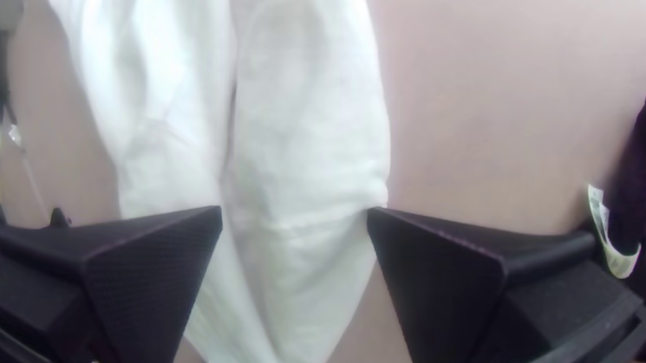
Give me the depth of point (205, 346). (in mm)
about 164 mm

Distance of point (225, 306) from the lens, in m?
about 0.140 m

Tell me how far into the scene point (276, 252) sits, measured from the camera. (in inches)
about 4.8 in

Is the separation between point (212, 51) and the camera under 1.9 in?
no

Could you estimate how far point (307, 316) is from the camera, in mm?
about 134 mm

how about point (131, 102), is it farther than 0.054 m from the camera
yes

